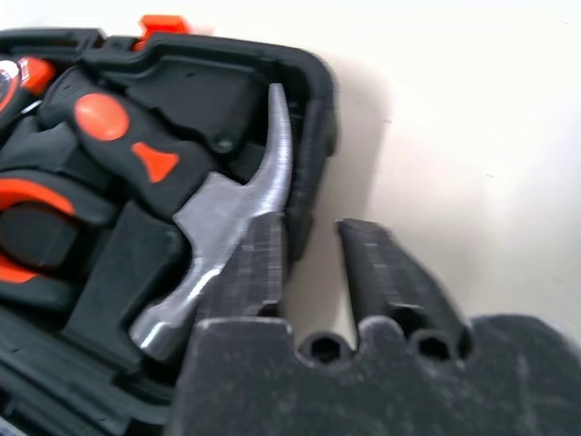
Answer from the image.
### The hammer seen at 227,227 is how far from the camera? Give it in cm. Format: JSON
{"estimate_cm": 12.3}

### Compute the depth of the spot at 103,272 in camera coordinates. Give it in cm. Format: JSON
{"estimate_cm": 13.4}

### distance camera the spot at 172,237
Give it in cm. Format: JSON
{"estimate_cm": 13.1}

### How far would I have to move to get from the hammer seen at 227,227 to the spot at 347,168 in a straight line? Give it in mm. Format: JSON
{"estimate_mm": 48}

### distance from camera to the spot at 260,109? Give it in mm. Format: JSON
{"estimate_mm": 148}

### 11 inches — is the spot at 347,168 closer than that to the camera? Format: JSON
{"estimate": true}

